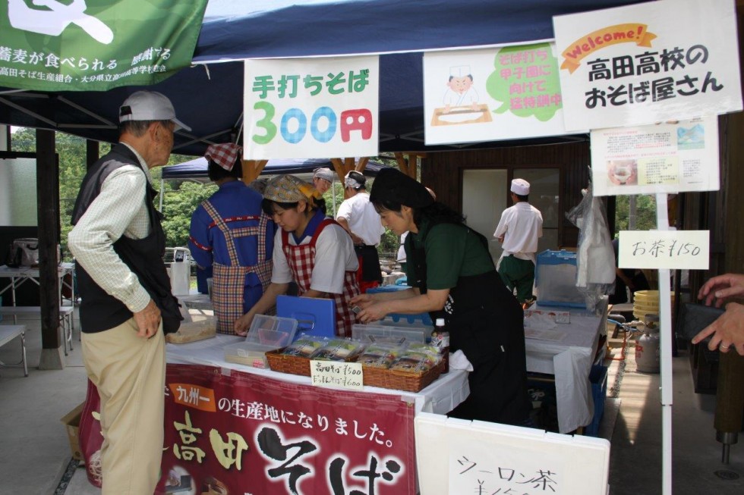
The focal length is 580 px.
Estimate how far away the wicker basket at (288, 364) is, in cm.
245.3
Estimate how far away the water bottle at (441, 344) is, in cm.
245.5
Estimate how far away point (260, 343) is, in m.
2.777
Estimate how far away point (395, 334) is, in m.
2.752
